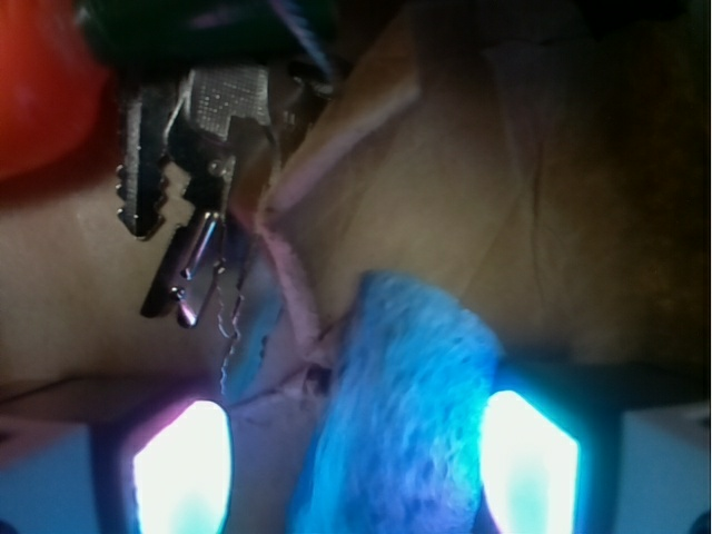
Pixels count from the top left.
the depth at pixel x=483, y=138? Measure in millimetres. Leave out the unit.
78
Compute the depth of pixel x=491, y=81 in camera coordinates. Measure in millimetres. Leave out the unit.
77
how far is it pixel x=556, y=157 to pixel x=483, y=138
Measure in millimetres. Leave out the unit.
19
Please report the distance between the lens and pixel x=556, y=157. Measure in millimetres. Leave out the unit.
81
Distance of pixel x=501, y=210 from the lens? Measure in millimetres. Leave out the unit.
80
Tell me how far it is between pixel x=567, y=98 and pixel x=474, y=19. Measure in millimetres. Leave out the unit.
28
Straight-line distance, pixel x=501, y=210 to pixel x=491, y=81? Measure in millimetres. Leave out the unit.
28
